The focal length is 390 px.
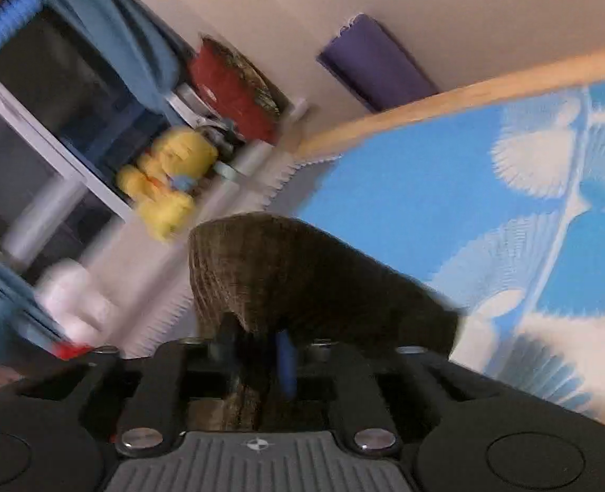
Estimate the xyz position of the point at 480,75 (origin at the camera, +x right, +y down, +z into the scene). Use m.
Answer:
(0.504, -0.461, 0.944)

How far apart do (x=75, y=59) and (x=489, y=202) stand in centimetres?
210.1

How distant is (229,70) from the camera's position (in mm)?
1110

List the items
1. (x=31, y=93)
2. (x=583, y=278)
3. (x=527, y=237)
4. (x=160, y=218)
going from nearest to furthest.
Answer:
(x=583, y=278)
(x=527, y=237)
(x=160, y=218)
(x=31, y=93)

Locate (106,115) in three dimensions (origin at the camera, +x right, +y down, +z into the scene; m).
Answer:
(-0.999, -0.672, 1.780)

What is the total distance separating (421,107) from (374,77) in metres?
0.370

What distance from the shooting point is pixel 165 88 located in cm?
150.4

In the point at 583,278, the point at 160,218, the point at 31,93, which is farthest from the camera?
the point at 31,93

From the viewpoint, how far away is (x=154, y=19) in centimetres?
141.4

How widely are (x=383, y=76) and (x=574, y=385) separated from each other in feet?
3.163

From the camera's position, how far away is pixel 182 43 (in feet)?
4.835

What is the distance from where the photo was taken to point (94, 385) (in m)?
0.068

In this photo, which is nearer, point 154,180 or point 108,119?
point 154,180

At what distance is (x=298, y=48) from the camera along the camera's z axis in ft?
3.977

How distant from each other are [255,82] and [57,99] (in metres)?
1.271

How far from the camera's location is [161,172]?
121.9cm

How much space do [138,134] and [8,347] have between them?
1.430 m

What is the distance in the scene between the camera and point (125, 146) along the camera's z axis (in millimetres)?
1834

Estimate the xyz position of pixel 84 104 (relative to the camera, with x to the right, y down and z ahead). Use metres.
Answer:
(-1.123, -0.736, 1.735)

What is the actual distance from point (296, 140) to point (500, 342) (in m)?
1.045

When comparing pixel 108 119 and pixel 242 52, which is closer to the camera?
pixel 242 52

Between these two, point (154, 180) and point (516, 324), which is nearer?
point (516, 324)

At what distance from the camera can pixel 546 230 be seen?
0.359m
